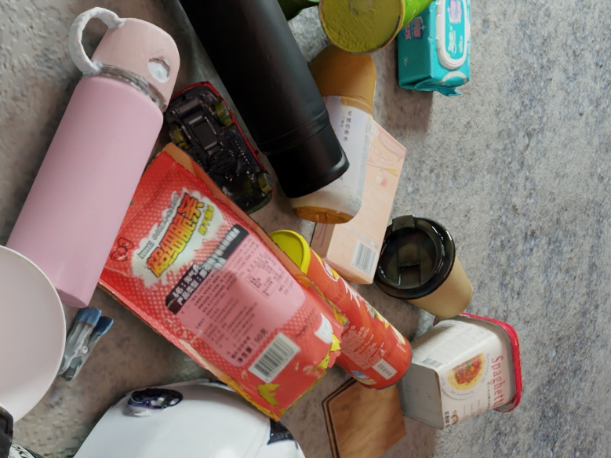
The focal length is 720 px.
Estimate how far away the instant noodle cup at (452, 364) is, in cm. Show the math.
Edge pixels: (398, 384), (521, 383)
Real span across the view ≈ 14.4 cm
Span in pixels = √((521 - 398)² + (384 - 383)²) = 123 px
Depth = focal length · real span / span in pixels = 720 · 14.4 / 123 = 84.3 cm
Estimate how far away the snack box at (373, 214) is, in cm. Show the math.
Edge pixels: (378, 123), (338, 272)
Real span across the view ≈ 16.0 cm
Span in pixels = √((378 - 338)² + (272 - 123)²) = 154 px
Depth = focal length · real span / span in pixels = 720 · 16.0 / 154 = 74.8 cm
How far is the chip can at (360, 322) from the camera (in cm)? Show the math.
Edge pixels: (269, 234), (406, 372)
Real span across the view ≈ 18.7 cm
Span in pixels = √((406 - 269)² + (372 - 234)²) = 194 px
Depth = focal length · real span / span in pixels = 720 · 18.7 / 194 = 69.4 cm
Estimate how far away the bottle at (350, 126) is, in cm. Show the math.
Edge pixels: (347, 52), (323, 223)
Real span across the view ≈ 16.2 cm
Span in pixels = √((347 - 323)² + (223 - 52)²) = 173 px
Depth = focal length · real span / span in pixels = 720 · 16.2 / 173 = 67.4 cm
